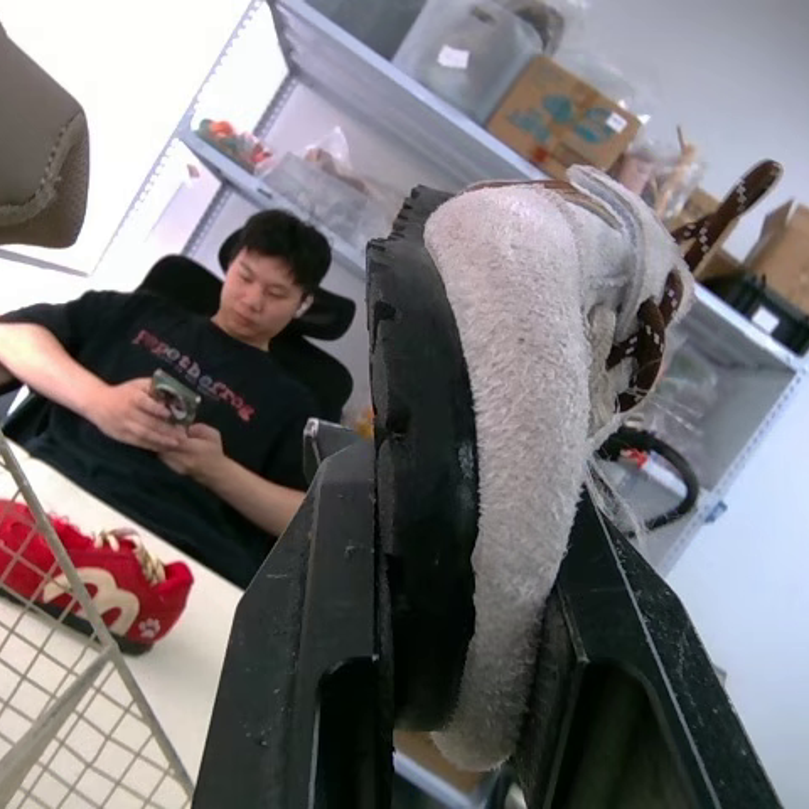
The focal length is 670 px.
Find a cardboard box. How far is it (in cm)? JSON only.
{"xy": [587, 117], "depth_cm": 135.4}
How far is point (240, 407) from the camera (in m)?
1.135
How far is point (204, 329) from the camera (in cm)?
117.8
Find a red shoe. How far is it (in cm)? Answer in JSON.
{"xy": [137, 590], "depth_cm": 46.4}
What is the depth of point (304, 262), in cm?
116.2
